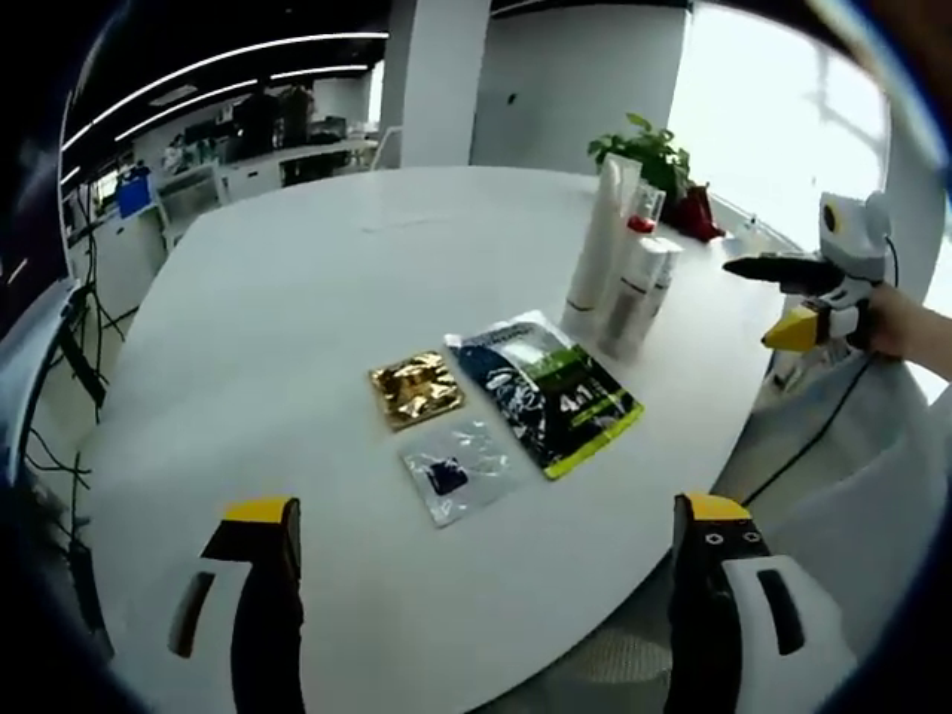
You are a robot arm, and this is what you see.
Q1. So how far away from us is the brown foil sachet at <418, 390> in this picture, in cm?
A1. about 24.9 cm

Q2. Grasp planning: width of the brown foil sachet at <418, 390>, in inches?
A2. about 2.5 in

